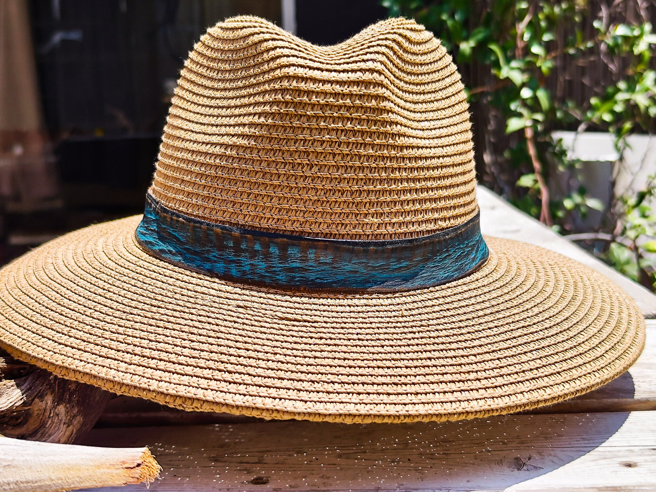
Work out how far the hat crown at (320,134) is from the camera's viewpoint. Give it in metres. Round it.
0.42 m
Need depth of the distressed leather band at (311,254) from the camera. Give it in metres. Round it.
0.42 m
